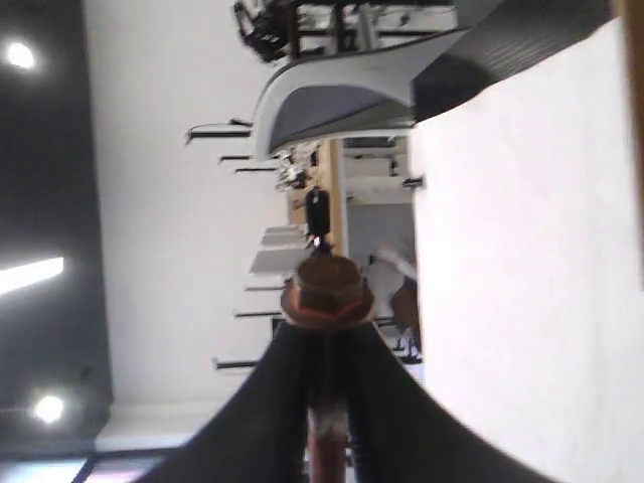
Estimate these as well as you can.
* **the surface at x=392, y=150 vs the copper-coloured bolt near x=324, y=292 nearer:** The copper-coloured bolt near x=324, y=292
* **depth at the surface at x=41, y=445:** 3.93 metres
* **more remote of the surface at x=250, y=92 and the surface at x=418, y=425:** The surface at x=250, y=92
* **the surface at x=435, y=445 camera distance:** 0.07 metres
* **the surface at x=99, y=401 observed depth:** 4.55 metres
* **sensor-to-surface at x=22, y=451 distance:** 3.87 metres
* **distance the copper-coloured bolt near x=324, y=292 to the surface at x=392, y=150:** 3.08 metres
